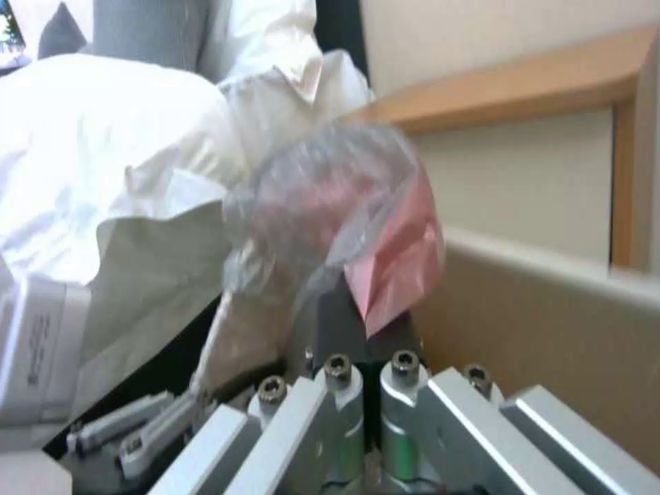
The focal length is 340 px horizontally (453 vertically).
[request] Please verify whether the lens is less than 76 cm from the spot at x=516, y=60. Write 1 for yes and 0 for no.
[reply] 1
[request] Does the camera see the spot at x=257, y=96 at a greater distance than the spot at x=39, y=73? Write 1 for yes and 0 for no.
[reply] 1
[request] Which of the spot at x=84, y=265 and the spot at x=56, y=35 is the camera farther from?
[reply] The spot at x=56, y=35
